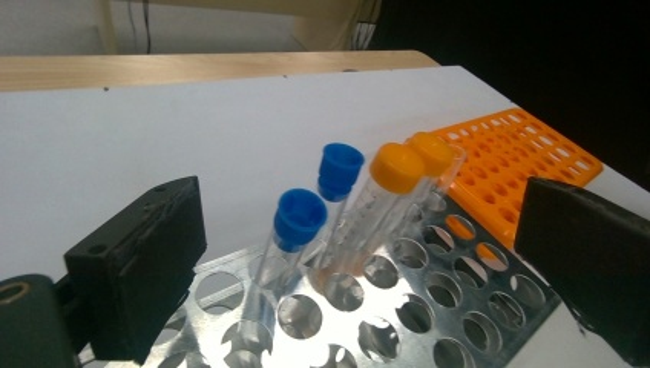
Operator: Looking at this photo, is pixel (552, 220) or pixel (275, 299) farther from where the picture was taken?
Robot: Pixel (275, 299)
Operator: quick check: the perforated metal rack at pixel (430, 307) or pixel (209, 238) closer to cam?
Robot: The perforated metal rack at pixel (430, 307)
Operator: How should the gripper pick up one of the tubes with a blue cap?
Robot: Grip it gently and lift it straight up so it doesn't tip or crack.
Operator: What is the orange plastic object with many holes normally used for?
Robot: It is normally used to hold tubes upright.
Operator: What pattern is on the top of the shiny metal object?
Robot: Rows of round holes
